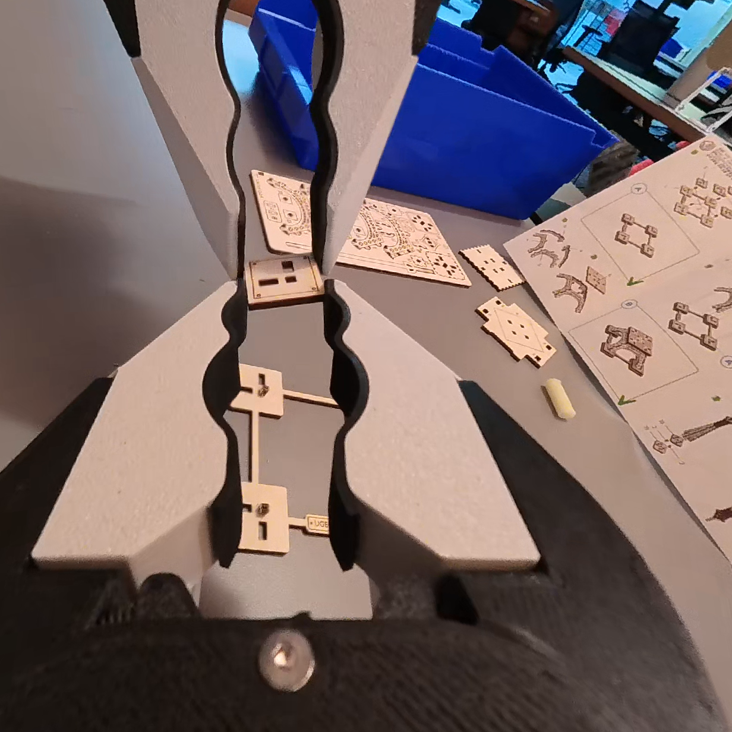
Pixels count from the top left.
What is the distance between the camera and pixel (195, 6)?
0.099 meters
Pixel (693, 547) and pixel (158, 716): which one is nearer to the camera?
Pixel (158, 716)
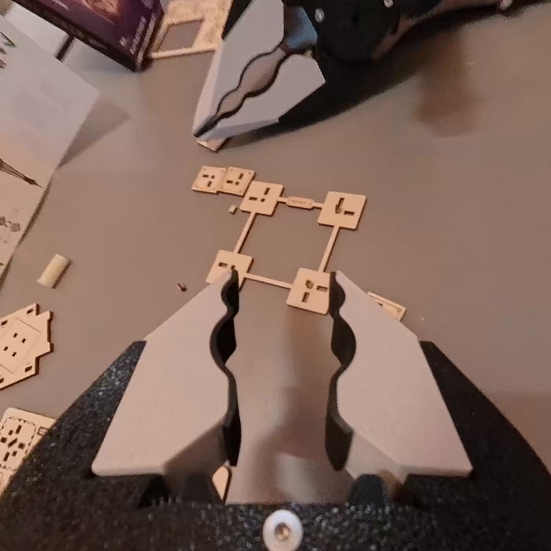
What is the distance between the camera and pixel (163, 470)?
0.059 meters
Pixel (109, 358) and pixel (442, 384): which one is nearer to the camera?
Pixel (442, 384)
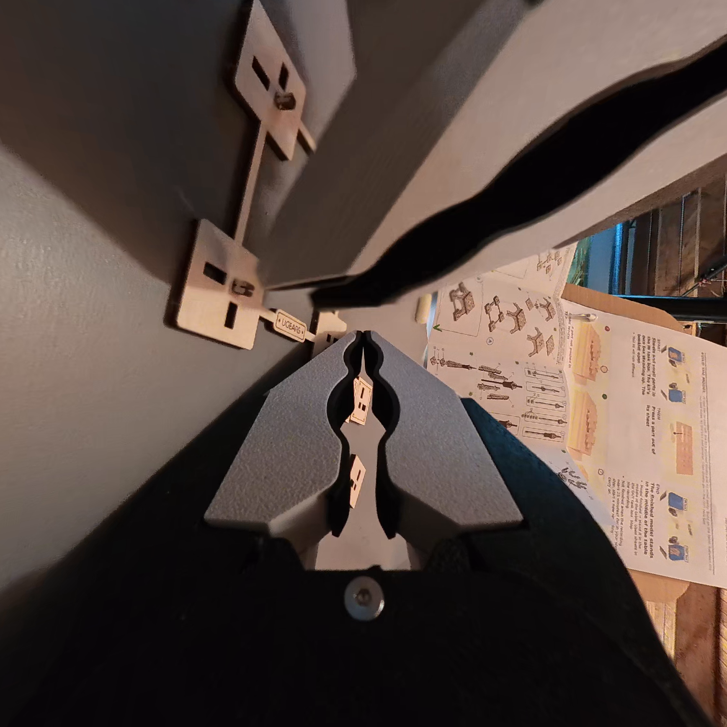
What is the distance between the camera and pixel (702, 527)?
0.380 meters
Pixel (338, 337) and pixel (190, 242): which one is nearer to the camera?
Pixel (190, 242)
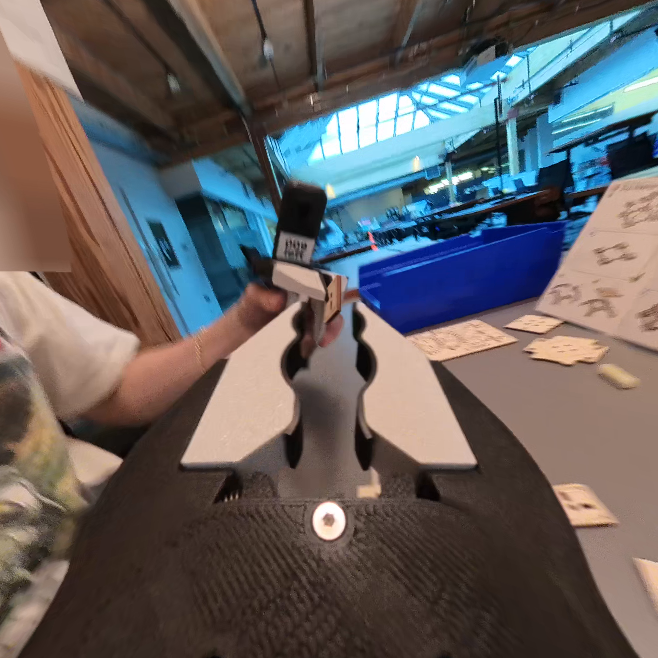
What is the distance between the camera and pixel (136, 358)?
0.382 meters
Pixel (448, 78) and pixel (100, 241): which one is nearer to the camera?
Pixel (100, 241)
